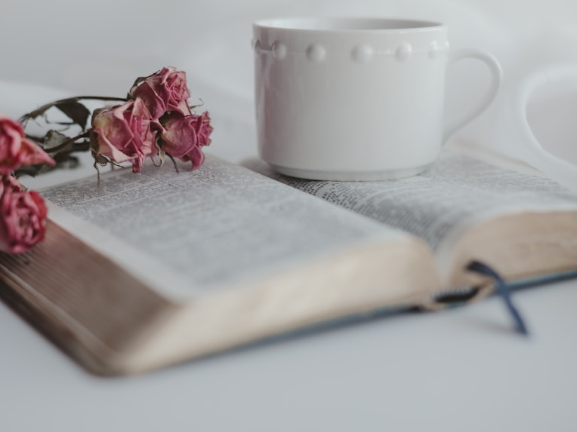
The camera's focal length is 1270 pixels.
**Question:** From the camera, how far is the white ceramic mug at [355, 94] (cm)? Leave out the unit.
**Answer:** 53.9

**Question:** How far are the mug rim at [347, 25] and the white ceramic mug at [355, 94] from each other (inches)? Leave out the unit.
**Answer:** 2.8

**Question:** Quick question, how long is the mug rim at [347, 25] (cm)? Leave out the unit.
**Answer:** 9.0

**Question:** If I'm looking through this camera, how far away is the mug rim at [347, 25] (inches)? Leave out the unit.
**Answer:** 23.6

